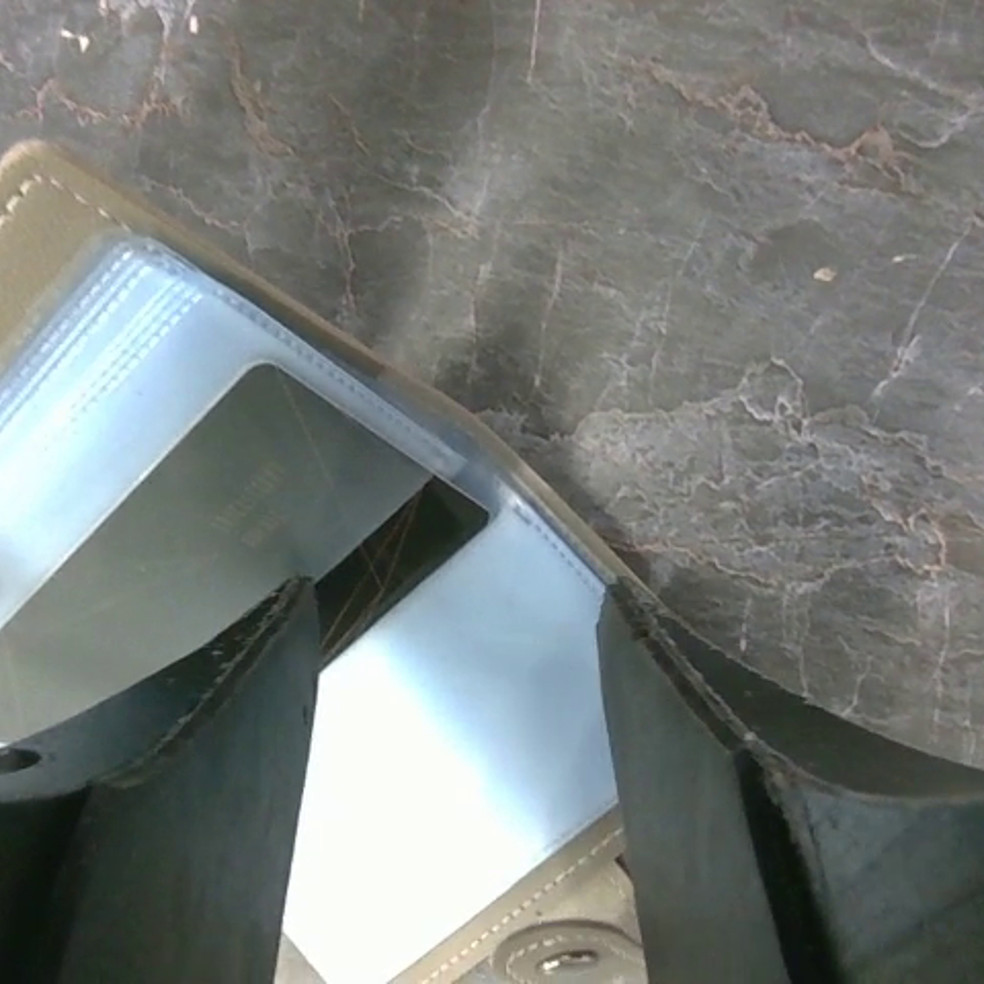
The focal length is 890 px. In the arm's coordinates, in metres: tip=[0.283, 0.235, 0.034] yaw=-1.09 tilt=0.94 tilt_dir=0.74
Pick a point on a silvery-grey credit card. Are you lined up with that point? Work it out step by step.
Silvery-grey credit card: at (187, 544)
Spot straight below the gripper: (477, 588)
Error right in the picture ~ -0.036 m
Error up in the picture ~ 0.010 m
Picture right, in the arm's axes = (cos(yaw), sin(yaw)) = (cos(-1.09), sin(-1.09)) = (0.462, -0.887)
Picture up, in the arm's axes = (-sin(yaw), cos(yaw)) = (0.887, 0.462)
Move = error right * picture right + error up * picture up = -0.036 * (0.462, -0.887) + 0.010 * (0.887, 0.462) = (-0.008, 0.037) m
Goal = tip + move = (0.283, 0.235) + (-0.008, 0.037) = (0.275, 0.272) m
Distance to move = sqrt((-0.008)**2 + 0.037**2) = 0.038 m
Lined up (within 0.02 m)? 0.038 >= 0.02, so no
